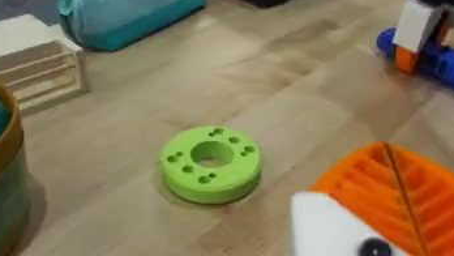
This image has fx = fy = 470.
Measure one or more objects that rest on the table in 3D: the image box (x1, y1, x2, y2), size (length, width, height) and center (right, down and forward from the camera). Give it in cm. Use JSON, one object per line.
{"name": "green plastic ring", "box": [159, 127, 261, 204], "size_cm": [8.6, 8.5, 2.2], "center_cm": [-1.4, 3.4, 42.2]}

